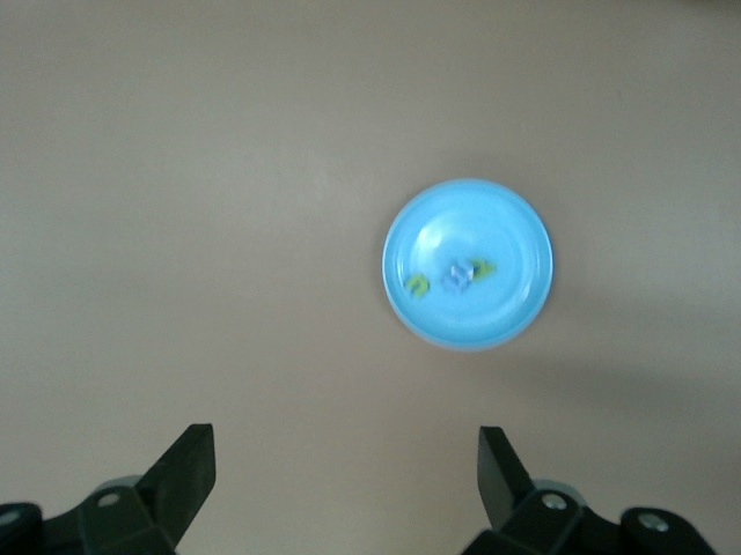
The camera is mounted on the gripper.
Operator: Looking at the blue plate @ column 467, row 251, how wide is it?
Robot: approx. 7.9 in
